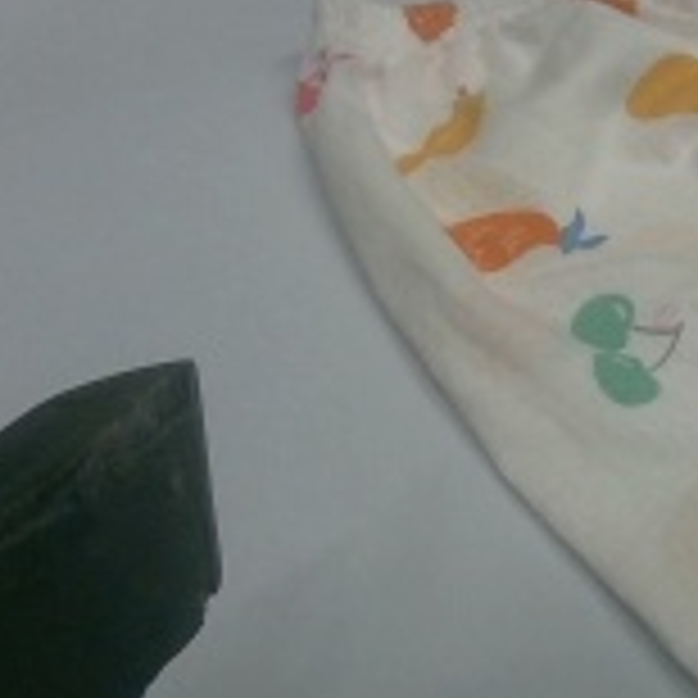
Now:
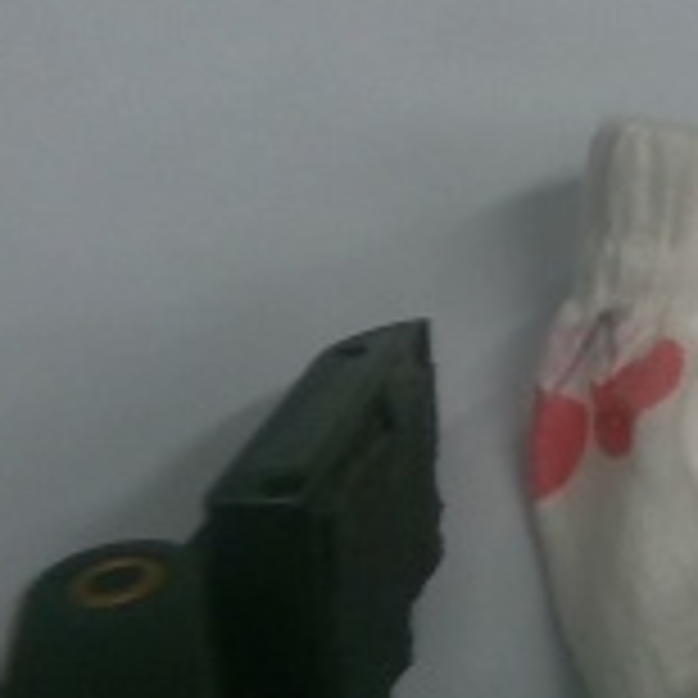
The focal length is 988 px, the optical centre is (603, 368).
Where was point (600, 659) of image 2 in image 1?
[323, 156]
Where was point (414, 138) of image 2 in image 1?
[260, 37]
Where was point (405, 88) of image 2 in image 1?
[257, 24]
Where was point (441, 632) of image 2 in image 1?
[259, 155]
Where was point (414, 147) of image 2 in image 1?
[260, 39]
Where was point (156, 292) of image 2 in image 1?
[147, 82]
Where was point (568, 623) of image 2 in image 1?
[312, 149]
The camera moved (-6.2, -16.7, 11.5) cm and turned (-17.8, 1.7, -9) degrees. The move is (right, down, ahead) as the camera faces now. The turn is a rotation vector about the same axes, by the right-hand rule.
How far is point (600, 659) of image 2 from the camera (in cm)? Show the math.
Same point in image 1: (323, 156)
Lens distortion: small
Without the rotation = (323, 156) rotated by (17.8, -1.7, 9) degrees = (319, -256)
Disparity in y = -256 - 659 = -915 px
Pixels from centre = -256 - 368 = -624 px
Depth = (focal length * move down - pixels from centre * move ahead) / disparity = (988 * (-16.7) - (-624) * 11.5) / (-915) = (-16499.6 - (-7176)) / (-915) = -9323.6 / (-915) = 10.2 cm
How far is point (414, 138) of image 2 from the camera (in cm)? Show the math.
Same point in image 1: (260, 37)
Lens distortion: small
Without the rotation = (260, 37) rotated by (17.8, -1.7, 9) degrees = (253, -432)
Disparity in y = -432 - 138 = -570 px
Pixels from centre = -432 - 368 = -800 px
Depth = (focal length * move down - pixels from centre * move ahead) / disparity = (988 * (-16.7) - (-800) * 11.5) / (-570) = (-16499.6 - (-9200)) / (-570) = -7299.6 / (-570) = 12.8 cm
